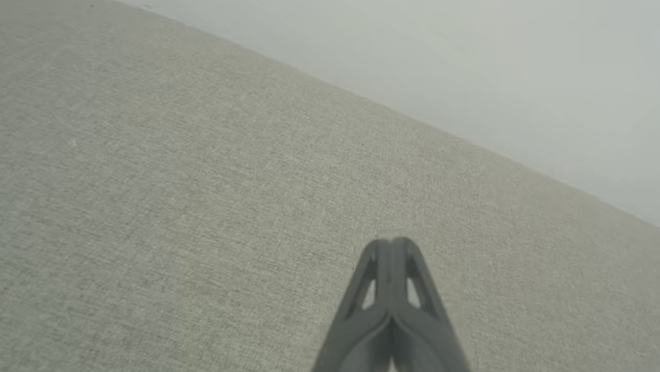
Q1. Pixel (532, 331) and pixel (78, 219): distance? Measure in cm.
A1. Roughly 25.9 cm.

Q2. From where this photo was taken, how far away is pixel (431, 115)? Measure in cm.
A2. 64.3 cm.

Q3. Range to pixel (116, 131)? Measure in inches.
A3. About 11.6 in.

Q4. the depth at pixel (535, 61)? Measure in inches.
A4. Pixel (535, 61) sits about 22.4 in away.

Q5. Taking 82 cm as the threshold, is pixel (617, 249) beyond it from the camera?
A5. nope

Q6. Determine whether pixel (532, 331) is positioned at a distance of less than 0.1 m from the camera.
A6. nope

